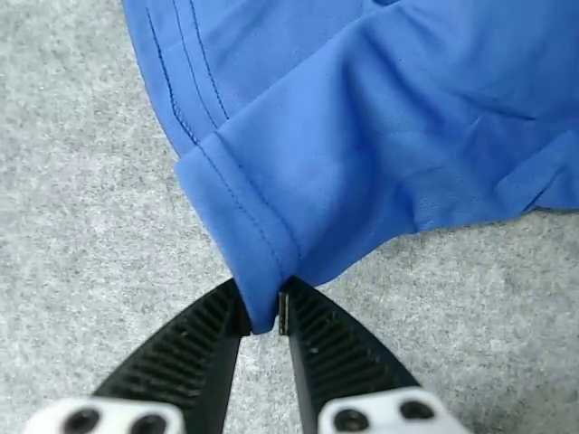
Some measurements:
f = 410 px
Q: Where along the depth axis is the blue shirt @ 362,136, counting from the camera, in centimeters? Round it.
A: 14 centimeters
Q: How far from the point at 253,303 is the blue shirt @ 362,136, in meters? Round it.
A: 0.07 meters
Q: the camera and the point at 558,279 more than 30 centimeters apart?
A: Nope
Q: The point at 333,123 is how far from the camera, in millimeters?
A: 134 millimeters
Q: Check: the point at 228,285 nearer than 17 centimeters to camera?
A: Yep
